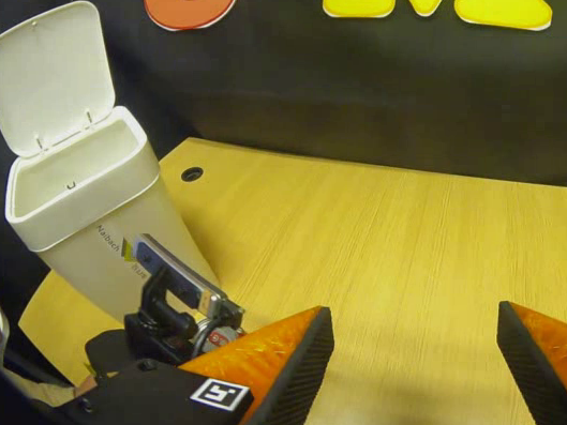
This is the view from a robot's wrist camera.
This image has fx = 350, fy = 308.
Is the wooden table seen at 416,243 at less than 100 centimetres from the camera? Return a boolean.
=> True
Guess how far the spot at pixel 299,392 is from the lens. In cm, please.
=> From the viewpoint of this photo, the spot at pixel 299,392 is 11.1 centimetres away.
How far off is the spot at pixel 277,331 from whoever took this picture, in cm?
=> In this image, the depth of the spot at pixel 277,331 is roughly 14.2 centimetres.
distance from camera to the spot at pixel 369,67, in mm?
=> Looking through the camera, the spot at pixel 369,67 is about 504 millimetres away.
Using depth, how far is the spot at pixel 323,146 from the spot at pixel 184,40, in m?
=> Taking depth into account, the spot at pixel 323,146 and the spot at pixel 184,40 are 0.401 metres apart.
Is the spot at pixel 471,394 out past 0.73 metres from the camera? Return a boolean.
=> False
